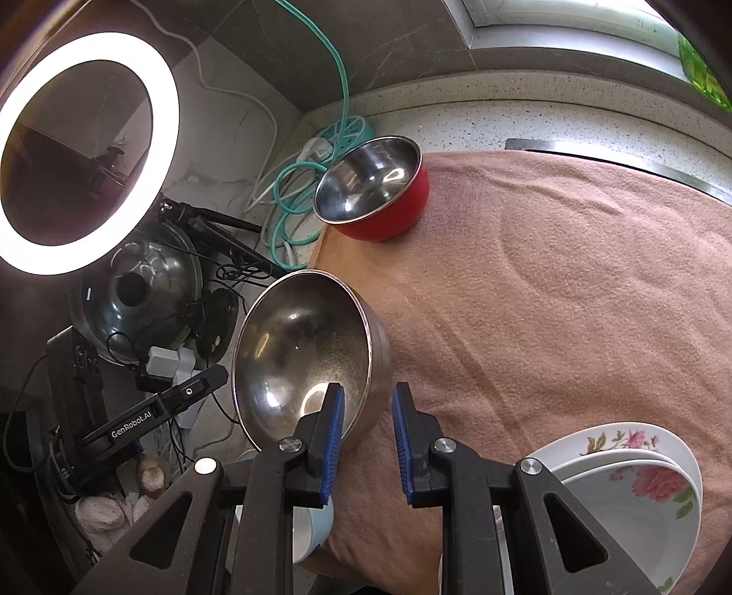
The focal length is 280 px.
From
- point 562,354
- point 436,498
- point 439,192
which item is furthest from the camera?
point 439,192

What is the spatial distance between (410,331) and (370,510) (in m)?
0.157

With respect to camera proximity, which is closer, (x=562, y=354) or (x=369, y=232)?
(x=562, y=354)

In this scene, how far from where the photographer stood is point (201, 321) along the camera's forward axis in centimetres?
46.4

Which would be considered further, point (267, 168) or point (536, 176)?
point (267, 168)

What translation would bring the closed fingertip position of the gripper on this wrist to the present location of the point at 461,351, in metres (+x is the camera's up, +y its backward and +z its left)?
(0.012, -0.068, -0.068)

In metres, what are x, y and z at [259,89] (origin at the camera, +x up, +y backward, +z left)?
(0.422, -0.366, 0.200)

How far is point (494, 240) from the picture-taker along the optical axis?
0.681 ft

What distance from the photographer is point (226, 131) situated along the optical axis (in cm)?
35.7

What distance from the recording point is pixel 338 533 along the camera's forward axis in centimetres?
20.5

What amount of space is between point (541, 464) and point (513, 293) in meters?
0.150

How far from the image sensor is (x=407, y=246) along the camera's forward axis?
0.249m

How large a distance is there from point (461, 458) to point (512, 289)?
156 millimetres

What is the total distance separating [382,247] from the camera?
0.860ft

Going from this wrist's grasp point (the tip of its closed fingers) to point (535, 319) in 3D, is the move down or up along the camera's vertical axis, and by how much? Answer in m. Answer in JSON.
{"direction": "up", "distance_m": 0.035}

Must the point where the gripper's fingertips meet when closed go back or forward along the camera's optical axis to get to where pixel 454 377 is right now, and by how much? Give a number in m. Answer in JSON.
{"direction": "forward", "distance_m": 0.068}

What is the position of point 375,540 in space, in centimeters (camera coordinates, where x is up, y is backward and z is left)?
(-19.1, -18.7, -0.7)

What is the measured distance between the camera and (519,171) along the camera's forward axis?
0.684 ft

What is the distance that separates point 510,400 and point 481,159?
222 millimetres

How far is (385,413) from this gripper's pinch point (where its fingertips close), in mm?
101

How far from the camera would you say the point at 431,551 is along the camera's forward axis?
0.531 feet

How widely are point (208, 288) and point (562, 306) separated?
21.88 inches

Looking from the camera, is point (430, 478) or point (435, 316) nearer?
point (430, 478)

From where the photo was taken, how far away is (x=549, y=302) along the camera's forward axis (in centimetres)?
17.2

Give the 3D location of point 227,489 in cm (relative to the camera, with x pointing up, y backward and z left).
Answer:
(-4.7, -6.1, 3.9)

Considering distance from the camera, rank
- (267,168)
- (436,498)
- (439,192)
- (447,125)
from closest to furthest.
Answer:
(436,498)
(439,192)
(447,125)
(267,168)

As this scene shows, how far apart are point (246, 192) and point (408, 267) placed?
35.6cm
